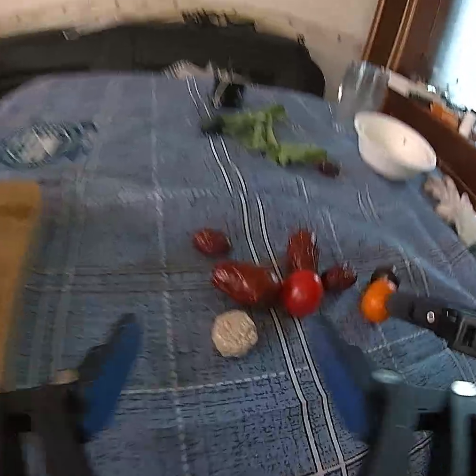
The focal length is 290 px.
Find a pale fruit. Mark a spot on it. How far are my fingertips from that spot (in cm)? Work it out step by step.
Where the fingertips would meet: pixel (224, 316), depth ≈ 13.1 cm
Pale fruit: pixel (234, 333), depth ≈ 15.8 cm
Forward = object depth - fingertip depth = 15.8 - 13.1 = 2.7 cm
Right of the fingertips ≈ 0.5 cm
Down from the fingertips ≈ 1.7 cm
Distance = √(forward² + right² + down²) = √(2.7² + 0.5² + 1.7²) = 3.2 cm
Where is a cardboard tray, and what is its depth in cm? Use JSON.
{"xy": [5, 225], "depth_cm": 19.1}
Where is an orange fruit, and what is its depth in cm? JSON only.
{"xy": [374, 305], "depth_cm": 18.3}
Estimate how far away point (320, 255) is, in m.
0.24
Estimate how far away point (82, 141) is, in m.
0.31
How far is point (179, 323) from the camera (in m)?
0.17
